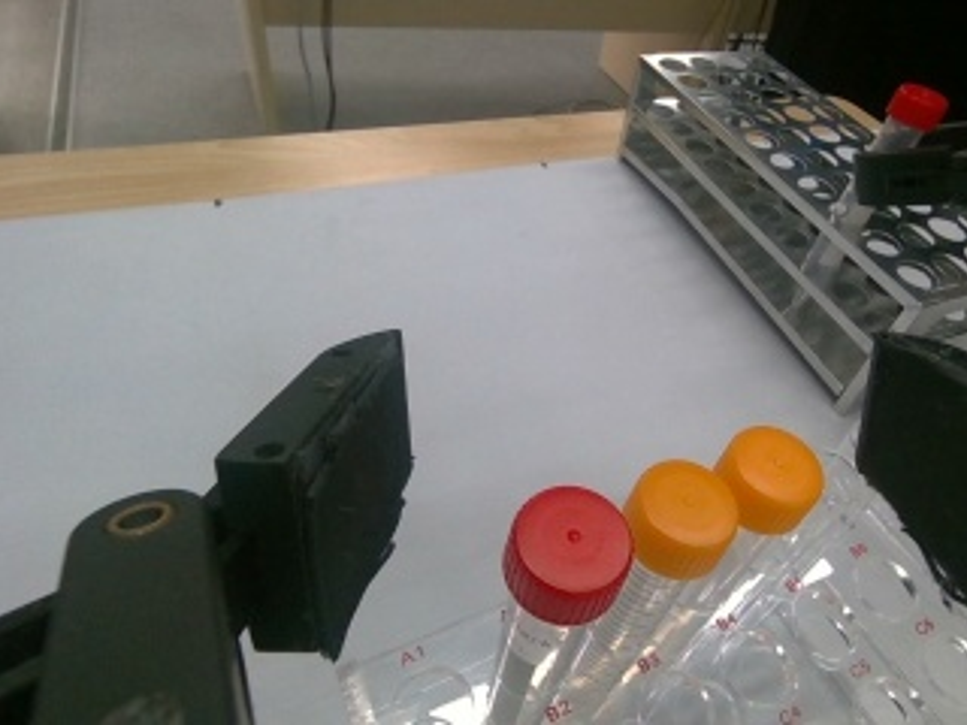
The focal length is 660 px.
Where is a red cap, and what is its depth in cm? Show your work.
Pixel: (566, 563)
Edges: (537, 613), (597, 494)
Size in pixels = √((597 − 537)² + (613 − 494)²) = 133 px
True size ≈ 2.2 cm
Depth = focal length × true size / size in pixels = 660 × 2.2 / 133 = 10.9 cm
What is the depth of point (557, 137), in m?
0.52
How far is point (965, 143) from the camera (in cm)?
28.4
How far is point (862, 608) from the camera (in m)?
0.25
